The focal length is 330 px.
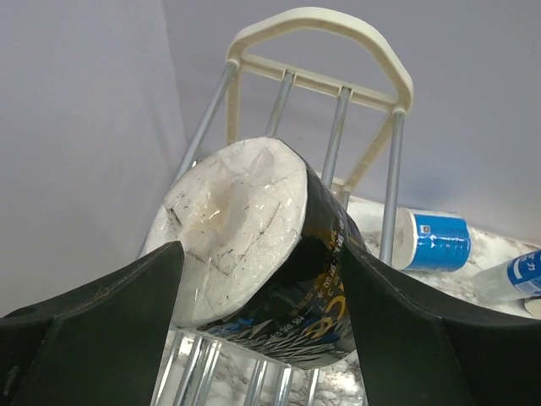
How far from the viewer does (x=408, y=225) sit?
56.8 centimetres

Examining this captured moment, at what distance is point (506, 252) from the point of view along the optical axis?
0.68 m

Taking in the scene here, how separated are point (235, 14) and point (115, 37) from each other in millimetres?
147

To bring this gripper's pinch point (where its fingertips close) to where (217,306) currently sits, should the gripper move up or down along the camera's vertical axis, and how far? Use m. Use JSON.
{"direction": "down", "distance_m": 0.020}

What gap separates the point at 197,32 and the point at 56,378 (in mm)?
453

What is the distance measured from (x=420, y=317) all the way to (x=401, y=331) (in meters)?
0.01

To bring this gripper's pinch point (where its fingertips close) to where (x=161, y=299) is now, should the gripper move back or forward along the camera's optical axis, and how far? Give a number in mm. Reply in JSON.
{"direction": "back", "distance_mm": 28}

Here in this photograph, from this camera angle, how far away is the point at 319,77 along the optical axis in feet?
1.06

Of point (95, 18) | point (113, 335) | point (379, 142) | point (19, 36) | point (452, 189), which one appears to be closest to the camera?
point (113, 335)

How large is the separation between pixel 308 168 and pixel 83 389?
0.11m

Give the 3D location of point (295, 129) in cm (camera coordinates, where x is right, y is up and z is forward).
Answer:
(3.8, 13.0, 56.0)

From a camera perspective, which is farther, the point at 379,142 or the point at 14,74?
the point at 379,142

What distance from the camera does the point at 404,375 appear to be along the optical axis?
0.08 meters

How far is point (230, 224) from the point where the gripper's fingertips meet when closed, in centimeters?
1.7

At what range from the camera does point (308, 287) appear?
13.8 centimetres

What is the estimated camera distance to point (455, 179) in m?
0.59

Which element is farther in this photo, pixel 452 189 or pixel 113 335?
pixel 452 189

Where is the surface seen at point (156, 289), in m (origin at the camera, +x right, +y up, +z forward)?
(-0.041, -0.029, 0.117)

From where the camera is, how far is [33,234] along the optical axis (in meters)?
0.28

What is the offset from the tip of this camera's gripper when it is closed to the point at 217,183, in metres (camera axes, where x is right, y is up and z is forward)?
(-0.021, 0.030, 0.015)

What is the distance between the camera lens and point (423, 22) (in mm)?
363

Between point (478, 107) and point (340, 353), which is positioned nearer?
point (340, 353)

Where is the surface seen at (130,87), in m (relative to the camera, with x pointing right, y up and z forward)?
(-0.164, 0.138, 0.380)

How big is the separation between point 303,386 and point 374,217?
1.129ft

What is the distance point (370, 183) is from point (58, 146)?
52.4cm

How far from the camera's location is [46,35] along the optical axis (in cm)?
24.2

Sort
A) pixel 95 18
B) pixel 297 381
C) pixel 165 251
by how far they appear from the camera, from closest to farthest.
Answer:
pixel 165 251 < pixel 95 18 < pixel 297 381
